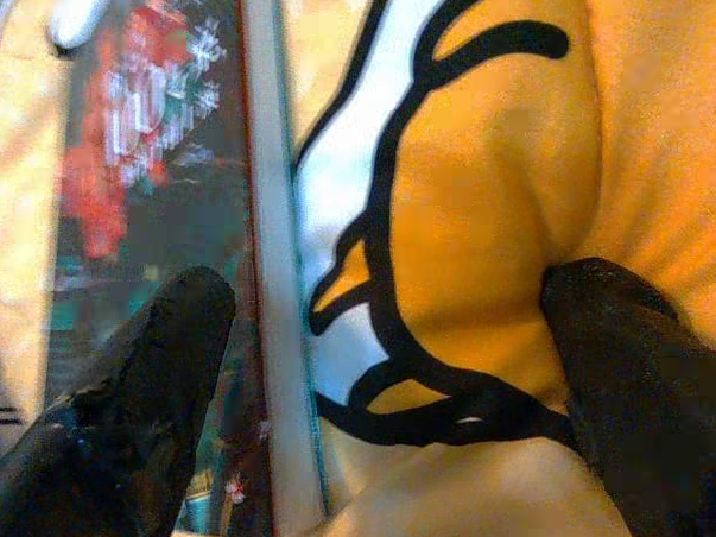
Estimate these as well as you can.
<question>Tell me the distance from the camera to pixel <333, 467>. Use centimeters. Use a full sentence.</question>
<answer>Pixel <333, 467> has a depth from the camera of 11.5 cm.</answer>
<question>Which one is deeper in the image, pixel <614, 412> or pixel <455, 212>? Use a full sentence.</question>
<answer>Of the pair pixel <455, 212> and pixel <614, 412>, the one farther out is pixel <455, 212>.</answer>
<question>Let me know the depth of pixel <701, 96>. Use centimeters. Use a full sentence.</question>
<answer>From the viewpoint of this photo, pixel <701, 96> is 8.3 cm away.</answer>
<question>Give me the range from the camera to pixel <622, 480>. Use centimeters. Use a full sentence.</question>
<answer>By my estimate, pixel <622, 480> is 7.3 cm from the camera.</answer>
